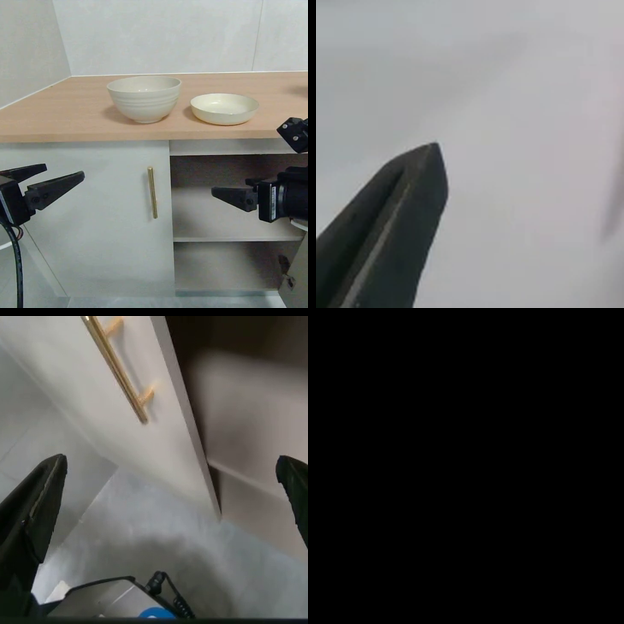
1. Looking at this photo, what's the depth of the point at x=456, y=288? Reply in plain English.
Maybe 38.1 centimeters.
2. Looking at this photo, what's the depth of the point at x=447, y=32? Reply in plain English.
Maybe 23.2 centimeters.
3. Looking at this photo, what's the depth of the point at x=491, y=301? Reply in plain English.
Maybe 41.2 centimeters.
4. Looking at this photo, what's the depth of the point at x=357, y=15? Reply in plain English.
Maybe 21.4 centimeters.
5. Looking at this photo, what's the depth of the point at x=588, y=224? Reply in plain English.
Maybe 38.3 centimeters.
